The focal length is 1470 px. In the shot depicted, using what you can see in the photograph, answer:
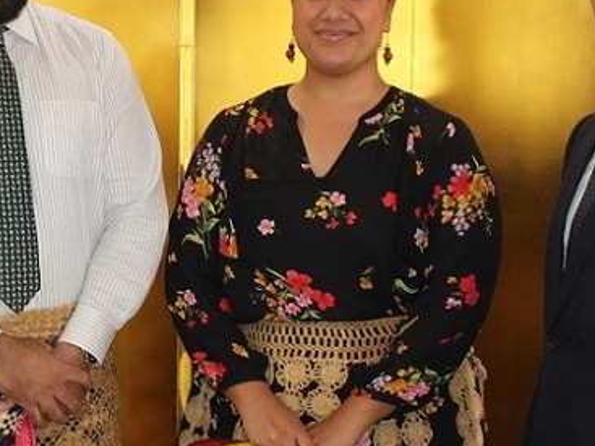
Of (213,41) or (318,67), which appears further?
(213,41)

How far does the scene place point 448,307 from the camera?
239 cm

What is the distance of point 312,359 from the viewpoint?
2441 millimetres

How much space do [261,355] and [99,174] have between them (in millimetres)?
441

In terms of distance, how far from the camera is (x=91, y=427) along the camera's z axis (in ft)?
8.33

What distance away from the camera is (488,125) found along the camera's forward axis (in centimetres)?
329

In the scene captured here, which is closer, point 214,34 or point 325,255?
point 325,255

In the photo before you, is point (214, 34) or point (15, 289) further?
point (214, 34)

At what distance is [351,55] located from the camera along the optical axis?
8.16 feet

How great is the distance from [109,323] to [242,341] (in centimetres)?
23

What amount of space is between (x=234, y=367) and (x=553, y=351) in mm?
565

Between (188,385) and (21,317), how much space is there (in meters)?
0.82

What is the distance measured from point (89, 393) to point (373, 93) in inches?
28.0

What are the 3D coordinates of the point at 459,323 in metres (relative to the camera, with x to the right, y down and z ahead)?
(0.26, 0.16, 2.40)

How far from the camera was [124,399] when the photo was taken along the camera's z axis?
3235 mm

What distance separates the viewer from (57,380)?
241 centimetres

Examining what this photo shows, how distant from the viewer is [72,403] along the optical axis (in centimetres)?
244

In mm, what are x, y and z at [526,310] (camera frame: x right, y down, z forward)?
(497, 191, 3261)

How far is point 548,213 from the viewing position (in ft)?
10.6

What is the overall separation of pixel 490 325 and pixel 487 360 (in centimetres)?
8

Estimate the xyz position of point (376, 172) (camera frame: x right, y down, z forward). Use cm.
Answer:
(13, -8, 244)
